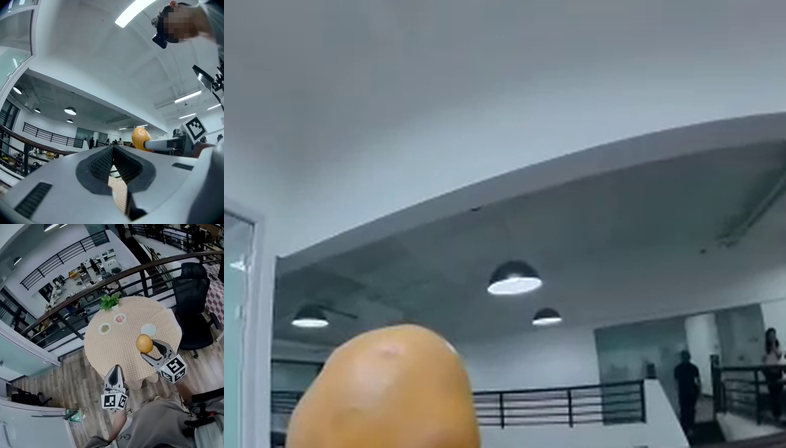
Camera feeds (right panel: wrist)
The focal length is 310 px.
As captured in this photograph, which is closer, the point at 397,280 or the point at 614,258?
the point at 397,280

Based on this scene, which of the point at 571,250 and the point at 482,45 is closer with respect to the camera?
the point at 482,45

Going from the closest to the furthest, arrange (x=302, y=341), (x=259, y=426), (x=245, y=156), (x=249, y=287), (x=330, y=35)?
(x=259, y=426) < (x=249, y=287) < (x=245, y=156) < (x=330, y=35) < (x=302, y=341)

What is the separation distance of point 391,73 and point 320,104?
0.67 meters

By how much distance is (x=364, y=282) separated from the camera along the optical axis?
5.64 meters

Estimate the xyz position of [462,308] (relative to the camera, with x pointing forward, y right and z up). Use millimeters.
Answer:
(7275, -965, -2046)

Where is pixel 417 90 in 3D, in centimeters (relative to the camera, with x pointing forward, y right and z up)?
(184.4, -47.5, 83.8)

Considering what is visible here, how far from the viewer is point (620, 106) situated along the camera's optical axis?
4.622 ft

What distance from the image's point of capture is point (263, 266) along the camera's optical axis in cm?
142.3

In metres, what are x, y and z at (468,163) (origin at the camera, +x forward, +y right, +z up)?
(1.489, -0.162, 0.287)

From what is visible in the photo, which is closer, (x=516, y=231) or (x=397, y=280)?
(x=516, y=231)

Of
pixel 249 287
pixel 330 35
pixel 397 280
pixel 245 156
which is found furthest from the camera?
pixel 397 280

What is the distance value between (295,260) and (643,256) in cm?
666.1

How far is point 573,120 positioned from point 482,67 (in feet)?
2.18

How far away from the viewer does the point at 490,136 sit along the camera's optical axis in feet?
4.99

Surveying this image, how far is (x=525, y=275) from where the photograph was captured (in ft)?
9.38

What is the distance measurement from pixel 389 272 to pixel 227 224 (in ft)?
14.34

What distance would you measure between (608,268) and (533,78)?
5805 mm

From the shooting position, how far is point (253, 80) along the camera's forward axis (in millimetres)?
1828

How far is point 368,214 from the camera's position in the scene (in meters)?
1.53

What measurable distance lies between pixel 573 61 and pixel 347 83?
1.58m

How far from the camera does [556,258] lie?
20.340 ft

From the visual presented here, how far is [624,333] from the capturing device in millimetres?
6599
